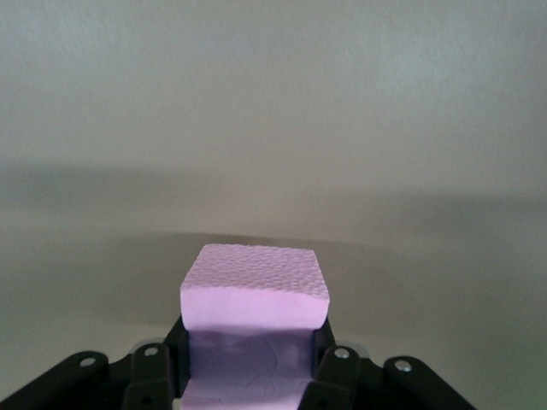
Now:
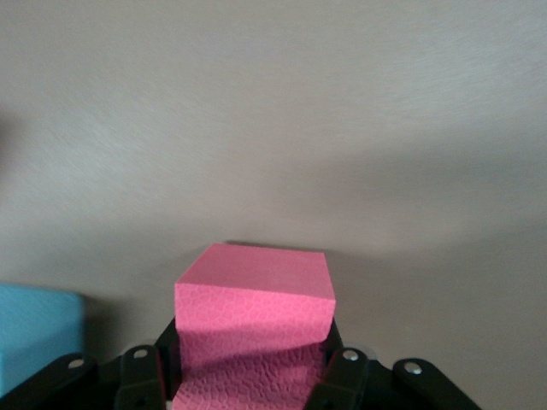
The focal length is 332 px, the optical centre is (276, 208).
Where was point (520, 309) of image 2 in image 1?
[140, 64]
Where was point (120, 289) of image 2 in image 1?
out of view
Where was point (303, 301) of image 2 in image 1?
moved
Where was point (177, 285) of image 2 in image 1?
moved
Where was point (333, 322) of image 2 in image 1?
on the gripper
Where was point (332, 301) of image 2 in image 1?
moved
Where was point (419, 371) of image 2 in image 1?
on the gripper
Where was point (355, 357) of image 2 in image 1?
on the gripper
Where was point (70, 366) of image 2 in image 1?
on the gripper
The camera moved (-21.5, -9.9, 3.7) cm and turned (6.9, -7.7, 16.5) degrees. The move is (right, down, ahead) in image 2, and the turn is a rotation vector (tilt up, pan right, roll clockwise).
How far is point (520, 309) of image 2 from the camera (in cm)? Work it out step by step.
In image 1: (140, 64)
Lens distortion: small
Corrected for the turn = (140, 64) rotated by (-6.9, 7.7, -16.5) degrees = (167, 149)
Parallax in x = 167 - 520 = -353 px
Pixels from centre = 167 - 276 = -109 px
Depth = (focal length * move right - pixels from centre * move ahead) / parallax = (332 * (-21.5) - (-109) * 3.7) / (-353) = (-7138 - (-403.3)) / (-353) = -6734.7 / (-353) = 19.1 cm
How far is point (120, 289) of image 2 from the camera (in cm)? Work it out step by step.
In image 1: out of view, so can't triangulate
Depth by eye ~ 19.7 cm
